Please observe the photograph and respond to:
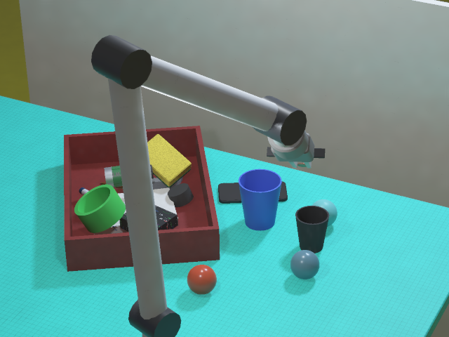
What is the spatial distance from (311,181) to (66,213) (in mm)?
553

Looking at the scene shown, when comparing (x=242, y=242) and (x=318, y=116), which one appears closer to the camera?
(x=242, y=242)

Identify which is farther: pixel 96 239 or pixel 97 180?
pixel 97 180

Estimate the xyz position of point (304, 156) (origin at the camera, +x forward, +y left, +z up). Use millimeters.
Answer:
(2090, -133, 20)

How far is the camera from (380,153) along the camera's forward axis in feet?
9.61

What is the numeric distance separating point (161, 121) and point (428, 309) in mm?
1074

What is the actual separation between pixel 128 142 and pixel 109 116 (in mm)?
1416

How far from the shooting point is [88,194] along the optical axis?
254.9 centimetres

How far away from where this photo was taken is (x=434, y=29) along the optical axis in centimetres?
270.7

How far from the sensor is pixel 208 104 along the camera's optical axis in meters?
1.88

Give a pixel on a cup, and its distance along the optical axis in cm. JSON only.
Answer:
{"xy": [259, 198], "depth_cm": 250.6}

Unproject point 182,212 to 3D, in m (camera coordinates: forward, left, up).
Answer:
(2.616, 0.087, -0.091)

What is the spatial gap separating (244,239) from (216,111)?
0.69 m

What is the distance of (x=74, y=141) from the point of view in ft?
9.02

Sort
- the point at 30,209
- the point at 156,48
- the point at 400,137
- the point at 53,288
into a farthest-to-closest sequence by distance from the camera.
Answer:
the point at 156,48 > the point at 400,137 > the point at 30,209 > the point at 53,288

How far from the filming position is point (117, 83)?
1.79 meters

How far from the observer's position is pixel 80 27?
3.15 m

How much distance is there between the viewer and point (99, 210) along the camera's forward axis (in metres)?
2.48
